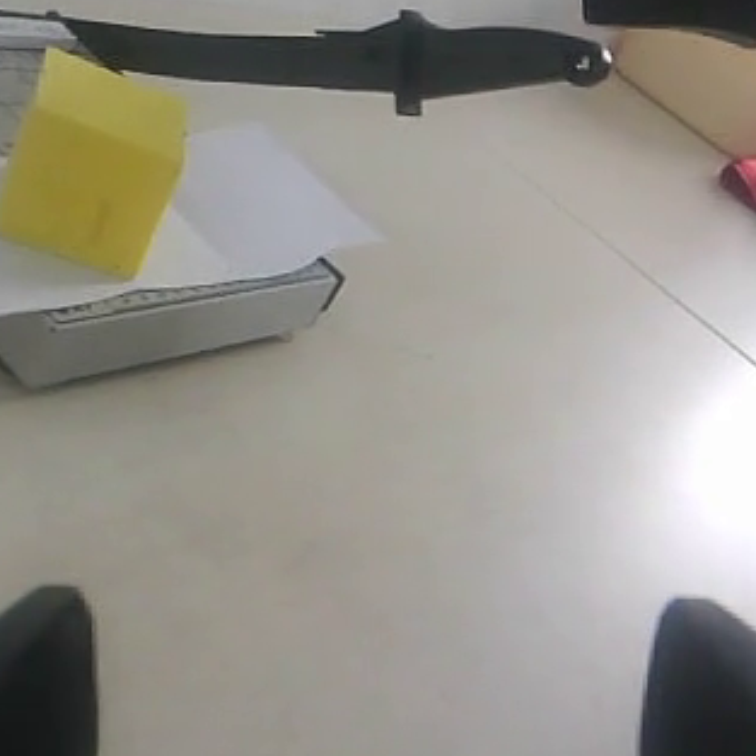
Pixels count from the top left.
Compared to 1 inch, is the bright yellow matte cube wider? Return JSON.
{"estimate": true}

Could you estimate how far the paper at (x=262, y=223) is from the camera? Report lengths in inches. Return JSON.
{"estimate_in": 22.5}

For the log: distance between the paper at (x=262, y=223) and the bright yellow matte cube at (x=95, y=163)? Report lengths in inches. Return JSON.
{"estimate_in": 5.1}

